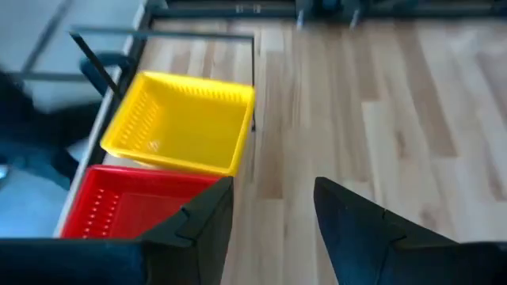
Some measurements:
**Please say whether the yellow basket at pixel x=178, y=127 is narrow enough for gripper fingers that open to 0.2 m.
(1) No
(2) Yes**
2

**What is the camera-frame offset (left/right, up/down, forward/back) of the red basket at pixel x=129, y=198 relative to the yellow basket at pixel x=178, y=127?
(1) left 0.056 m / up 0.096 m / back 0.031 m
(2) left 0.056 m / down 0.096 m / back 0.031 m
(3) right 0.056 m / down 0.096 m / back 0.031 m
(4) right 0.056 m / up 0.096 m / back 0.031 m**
2

